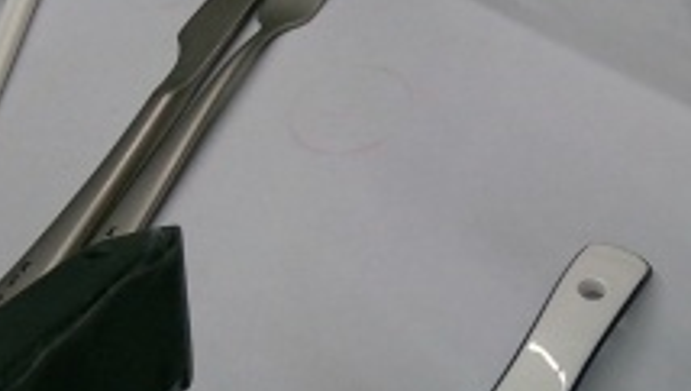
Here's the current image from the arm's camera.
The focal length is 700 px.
### Give the range difference of the knife near 146,143 relative to the desk near 414,211. Use centimeters. Digits only.
4.0

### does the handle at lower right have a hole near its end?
Yes, it does.

### Which is the more distant of the spot at pixel 453,46 and the spot at pixel 369,373?
spot at pixel 453,46

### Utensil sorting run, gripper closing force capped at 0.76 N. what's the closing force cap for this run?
0.76 N

### What is the true 3D distance from the knife near 146,143 to the desk near 414,211, in centimeters? Digits only.
9.1

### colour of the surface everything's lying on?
White or pale grey

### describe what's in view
Two silver metal utensils lie side by side at upper left on a pale surface, with a dark greenish-black object at lower left and a white handle with dark edges at lower right.

